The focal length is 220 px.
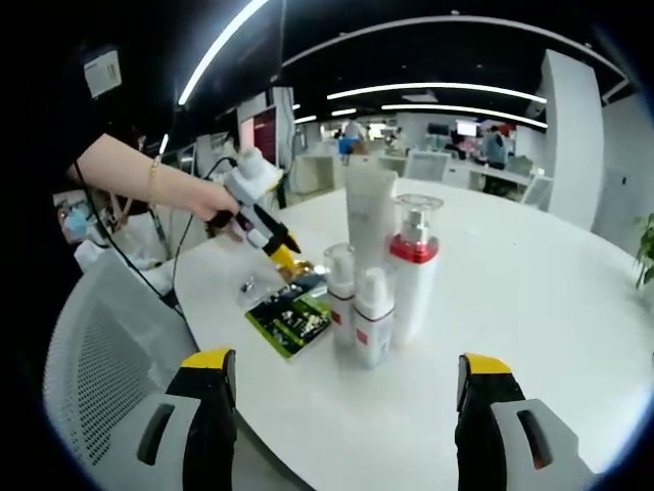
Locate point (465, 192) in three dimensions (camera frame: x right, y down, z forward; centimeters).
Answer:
(58.6, -28.6, 85.6)

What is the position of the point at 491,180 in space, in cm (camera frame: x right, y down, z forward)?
(208.6, -101.6, 231.6)

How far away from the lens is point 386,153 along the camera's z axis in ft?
8.660

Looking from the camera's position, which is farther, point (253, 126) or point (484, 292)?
point (253, 126)

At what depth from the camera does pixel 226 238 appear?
1.801 feet

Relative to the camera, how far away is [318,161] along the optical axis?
3477 millimetres

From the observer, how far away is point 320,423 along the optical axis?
6.05 inches

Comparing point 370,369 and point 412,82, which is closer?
point 370,369

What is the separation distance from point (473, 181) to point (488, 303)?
2.435 meters

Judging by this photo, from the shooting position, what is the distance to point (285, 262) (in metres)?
0.355

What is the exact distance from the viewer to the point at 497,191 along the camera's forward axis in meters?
2.369

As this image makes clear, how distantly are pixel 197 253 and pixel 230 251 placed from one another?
0.115 m

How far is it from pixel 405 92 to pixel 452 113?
1.215 m

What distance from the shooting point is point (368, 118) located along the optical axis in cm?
449.2

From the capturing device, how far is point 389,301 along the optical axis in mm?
170

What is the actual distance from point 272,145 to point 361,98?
502.7cm

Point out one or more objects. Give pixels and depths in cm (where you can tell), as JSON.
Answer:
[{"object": "tube", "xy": [370, 210], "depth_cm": 19.0}, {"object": "red-collared pump bottle", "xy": [414, 266], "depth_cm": 17.0}, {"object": "flat packet", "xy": [291, 319], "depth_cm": 27.5}, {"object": "mesh chair", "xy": [112, 358]}]

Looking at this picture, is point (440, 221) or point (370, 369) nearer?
point (370, 369)
